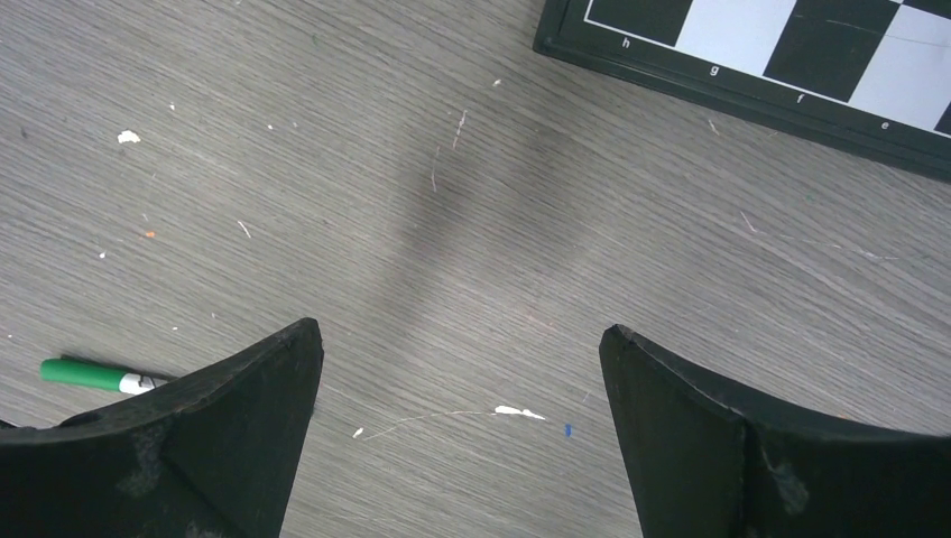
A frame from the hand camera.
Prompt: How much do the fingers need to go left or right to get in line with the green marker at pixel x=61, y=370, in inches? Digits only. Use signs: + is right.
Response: -8.4

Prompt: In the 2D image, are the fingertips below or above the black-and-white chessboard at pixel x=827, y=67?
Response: below

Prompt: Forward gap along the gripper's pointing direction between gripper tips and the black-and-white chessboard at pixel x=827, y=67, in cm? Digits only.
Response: 9.4

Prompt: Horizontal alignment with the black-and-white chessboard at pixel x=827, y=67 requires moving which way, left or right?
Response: right

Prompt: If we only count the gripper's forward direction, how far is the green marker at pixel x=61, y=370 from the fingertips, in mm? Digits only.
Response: 43

